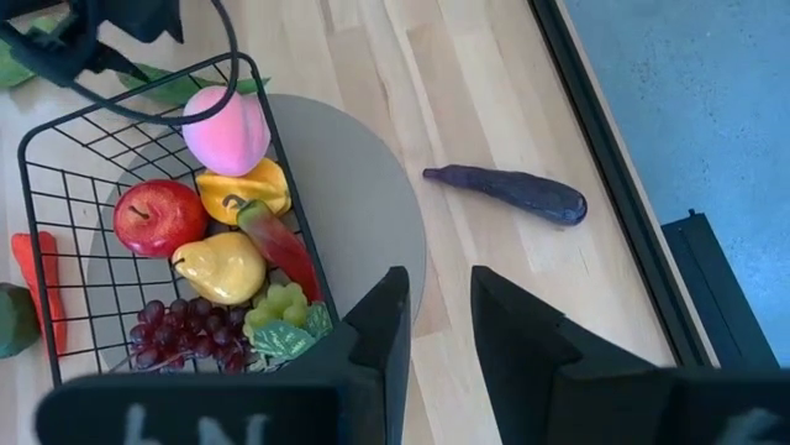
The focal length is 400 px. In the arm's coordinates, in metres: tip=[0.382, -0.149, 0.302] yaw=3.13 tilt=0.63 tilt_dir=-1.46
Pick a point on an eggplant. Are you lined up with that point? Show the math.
Eggplant: at (531, 192)
Going straight down, the gripper lands at: (430, 315)
Error right in the picture ≈ 0.102 m
Error up in the picture ≈ 0.117 m
Picture right, in the arm's axes = (cos(yaw), sin(yaw)) = (cos(3.13), sin(3.13)) = (-1.000, 0.012)
Picture up, in the arm's axes = (-sin(yaw), cos(yaw)) = (-0.012, -1.000)
Move = error right * picture right + error up * picture up = 0.102 * (-1.000, 0.012) + 0.117 * (-0.012, -1.000) = (-0.103, -0.116) m
Target = tip + move = (0.382, -0.149) + (-0.103, -0.116) = (0.279, -0.265) m
Length of the move = sqrt((-0.103)^2 + (-0.116)^2) = 0.155 m
Lined up (within 0.02 m)? 0.155 >= 0.02, so no
